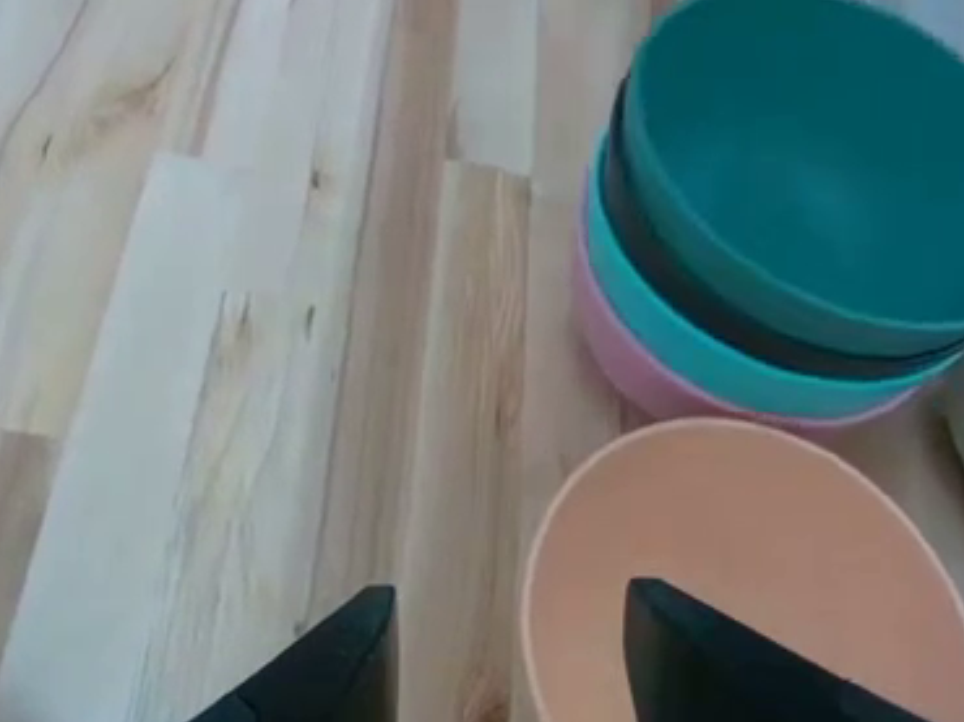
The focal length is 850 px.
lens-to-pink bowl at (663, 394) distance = 325 millimetres.
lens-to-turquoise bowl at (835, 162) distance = 350 millimetres.
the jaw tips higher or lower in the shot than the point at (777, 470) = Lower.
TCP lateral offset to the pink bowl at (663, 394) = 79 millimetres to the right.
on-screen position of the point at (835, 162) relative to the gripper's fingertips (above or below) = Above.
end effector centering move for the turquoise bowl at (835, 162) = 158 millimetres to the right and 57 millimetres up.
